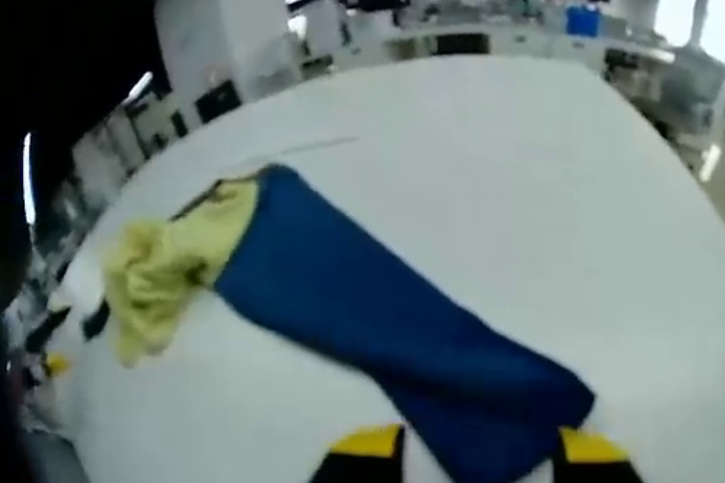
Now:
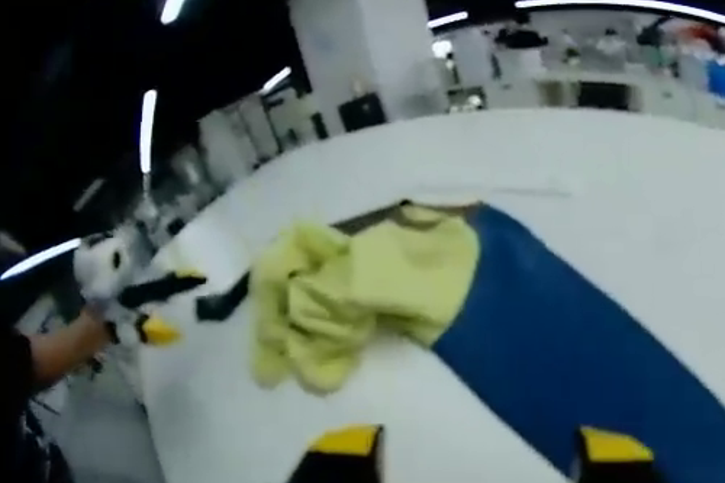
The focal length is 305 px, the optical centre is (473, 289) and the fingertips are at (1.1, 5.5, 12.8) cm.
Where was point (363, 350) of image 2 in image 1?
[180, 307]
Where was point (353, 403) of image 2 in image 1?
[176, 351]
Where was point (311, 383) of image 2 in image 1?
[151, 345]
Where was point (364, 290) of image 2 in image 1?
[169, 257]
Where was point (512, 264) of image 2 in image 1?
[280, 211]
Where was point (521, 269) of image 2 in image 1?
[286, 212]
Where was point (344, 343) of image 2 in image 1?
[164, 304]
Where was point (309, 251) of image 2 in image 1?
[140, 240]
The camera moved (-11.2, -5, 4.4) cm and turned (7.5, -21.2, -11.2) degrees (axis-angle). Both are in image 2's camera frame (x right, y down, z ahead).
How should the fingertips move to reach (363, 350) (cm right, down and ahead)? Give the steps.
In image 1: (180, 307)
Lens distortion: too large to triangulate
Estimated depth ≈ 24.8 cm
Right of the camera ≈ -9.5 cm
Down from the camera ≈ 5.2 cm
Offset = (right, down, depth) − fingertips = (-9.5, 5.2, 24.8) − (1.1, 5.5, 12.8) = (-10.6, -0.3, 12.0) cm
Would closing now pinch that exact spot? no
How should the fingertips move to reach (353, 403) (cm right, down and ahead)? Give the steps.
In image 1: (176, 351)
Lens distortion: too large to triangulate
Estimated depth ≈ 21.2 cm
Right of the camera ≈ -9.3 cm
Down from the camera ≈ 8.9 cm
Offset = (right, down, depth) − fingertips = (-9.3, 8.9, 21.2) − (1.1, 5.5, 12.8) = (-10.4, 3.4, 8.4) cm
Would closing now pinch that exact spot? no
